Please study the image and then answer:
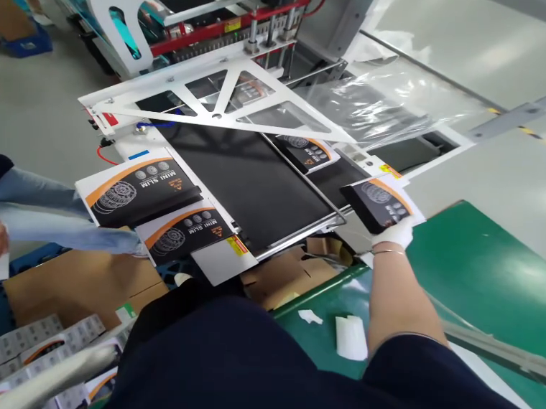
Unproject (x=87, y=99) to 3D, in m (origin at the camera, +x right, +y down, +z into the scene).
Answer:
(-0.572, -0.428, 0.551)

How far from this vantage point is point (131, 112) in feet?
1.91

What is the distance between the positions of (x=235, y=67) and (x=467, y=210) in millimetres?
967

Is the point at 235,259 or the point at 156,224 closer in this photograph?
the point at 156,224

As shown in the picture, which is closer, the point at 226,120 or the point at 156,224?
the point at 156,224

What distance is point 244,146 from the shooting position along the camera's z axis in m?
0.70

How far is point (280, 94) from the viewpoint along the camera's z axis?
65.9 centimetres

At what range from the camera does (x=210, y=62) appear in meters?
0.65

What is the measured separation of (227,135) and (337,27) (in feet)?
2.81

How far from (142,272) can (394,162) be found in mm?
1503

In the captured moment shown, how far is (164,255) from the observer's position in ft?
1.37

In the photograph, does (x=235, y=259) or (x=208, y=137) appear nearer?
(x=235, y=259)

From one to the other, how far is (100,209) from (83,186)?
63 millimetres

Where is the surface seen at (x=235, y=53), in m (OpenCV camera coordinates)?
(-0.123, -0.669, 0.665)

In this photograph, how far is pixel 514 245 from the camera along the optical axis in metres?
0.88

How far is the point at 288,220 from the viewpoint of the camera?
0.65 metres

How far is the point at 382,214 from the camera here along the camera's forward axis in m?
0.61

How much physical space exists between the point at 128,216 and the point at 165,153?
40.3 cm

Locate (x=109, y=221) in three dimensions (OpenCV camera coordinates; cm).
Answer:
(-26.6, 3.8, 32.3)

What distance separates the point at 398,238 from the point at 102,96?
38.02 inches

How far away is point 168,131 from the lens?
0.68 metres
